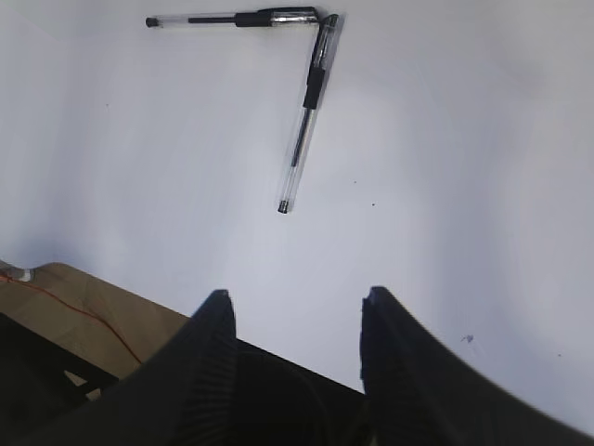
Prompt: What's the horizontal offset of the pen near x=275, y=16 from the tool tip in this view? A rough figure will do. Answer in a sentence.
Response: I'd say 0.01 meters to the left.

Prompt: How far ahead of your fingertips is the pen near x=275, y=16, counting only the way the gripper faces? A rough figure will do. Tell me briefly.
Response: Approximately 0.27 meters.

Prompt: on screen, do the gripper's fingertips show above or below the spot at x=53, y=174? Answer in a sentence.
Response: The gripper's fingertips appear below the spot at x=53, y=174 in the image.

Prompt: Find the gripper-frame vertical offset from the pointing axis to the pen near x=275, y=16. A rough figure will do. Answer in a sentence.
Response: Go 0.06 meters up.

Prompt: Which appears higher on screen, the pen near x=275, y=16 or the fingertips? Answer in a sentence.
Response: The pen near x=275, y=16 is higher in the 2D image.

